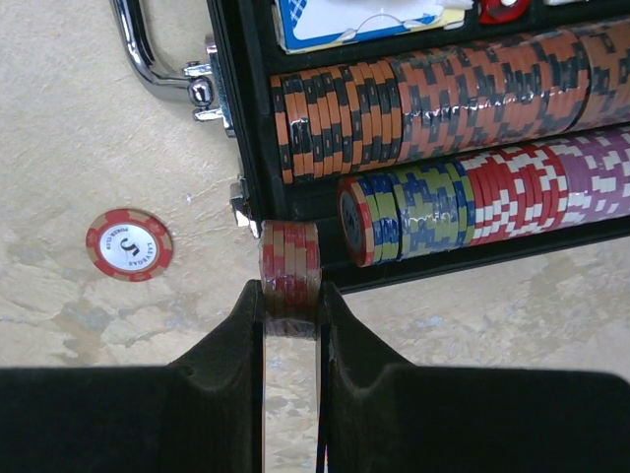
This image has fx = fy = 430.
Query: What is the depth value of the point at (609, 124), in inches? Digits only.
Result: 6.7
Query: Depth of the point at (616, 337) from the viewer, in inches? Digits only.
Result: 11.8
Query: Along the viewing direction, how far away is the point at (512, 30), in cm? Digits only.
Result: 15.8
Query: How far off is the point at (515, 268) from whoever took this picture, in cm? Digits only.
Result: 25.3
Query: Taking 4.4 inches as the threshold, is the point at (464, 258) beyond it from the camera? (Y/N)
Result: Y
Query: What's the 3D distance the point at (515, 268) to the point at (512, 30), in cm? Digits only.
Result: 14.1
